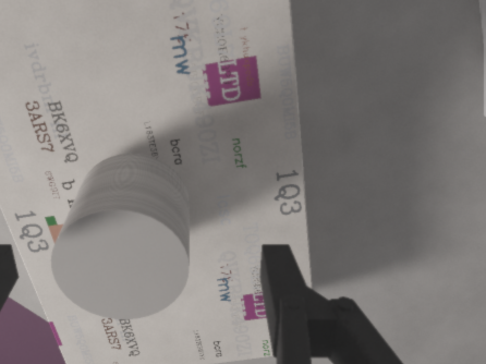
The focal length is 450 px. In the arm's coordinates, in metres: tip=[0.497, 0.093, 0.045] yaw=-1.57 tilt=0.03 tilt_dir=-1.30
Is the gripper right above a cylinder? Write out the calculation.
Cylinder: at (125, 239)
Spot straight below the gripper: (141, 239)
Gap right in the image ≈ -0.006 m
Gap up in the image ≈ 0.001 m
Image right, in the arm's axes = (cos(yaw), sin(yaw)) = (cos(-1.57), sin(-1.57)) = (0.001, -1.000)
Image up, in the arm's axes = (-sin(yaw), cos(yaw)) = (1.000, 0.001)
Move = gap right · image right + gap up · image up = -0.006 · (0.001, -1.000) + 0.001 · (1.000, 0.001) = (0.001, 0.006) m
Goal = tip + move = (0.497, 0.093) + (0.001, 0.006) = (0.498, 0.099) m
Distance to move = √(0.001² + 0.006²) = 0.006 m
Lined up (within 0.02 m)? 0.006 < 0.02, so yes
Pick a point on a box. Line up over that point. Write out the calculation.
Box: at (143, 84)
Spot straight below the gripper: (141, 239)
Gap right in the image ≈ -0.001 m
Gap up in the image ≈ 0.048 m
Image right, in the arm's axes = (cos(yaw), sin(yaw)) = (cos(-1.57), sin(-1.57)) = (0.001, -1.000)
Image up, in the arm's axes = (-sin(yaw), cos(yaw)) = (1.000, 0.001)
Move = gap right · image right + gap up · image up = -0.001 · (0.001, -1.000) + 0.048 · (1.000, 0.001) = (0.048, 0.001) m
Goal = tip + move = (0.497, 0.093) + (0.048, 0.001) = (0.545, 0.094) m
Distance to move = √(0.048² + 0.001²) = 0.048 m
Lined up to begin with (within 0.02 m)? 0.048 ≥ 0.02, so no
